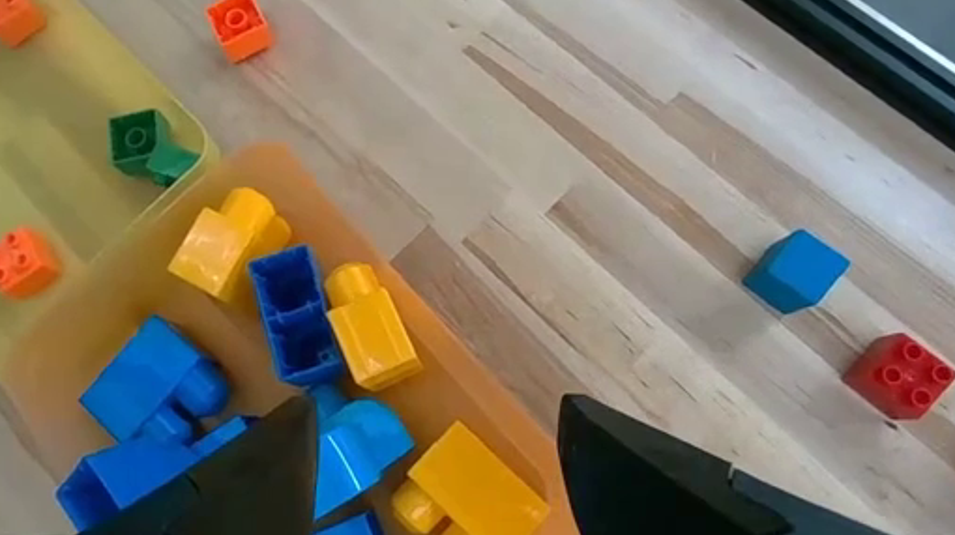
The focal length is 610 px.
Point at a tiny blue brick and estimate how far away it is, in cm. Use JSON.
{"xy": [794, 275], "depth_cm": 30.7}
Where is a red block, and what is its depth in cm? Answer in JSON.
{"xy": [897, 376], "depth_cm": 30.5}
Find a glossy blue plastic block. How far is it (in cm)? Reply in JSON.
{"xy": [158, 388], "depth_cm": 33.0}
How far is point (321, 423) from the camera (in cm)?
31.4
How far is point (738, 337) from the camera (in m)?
0.334
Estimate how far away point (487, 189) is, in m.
0.366
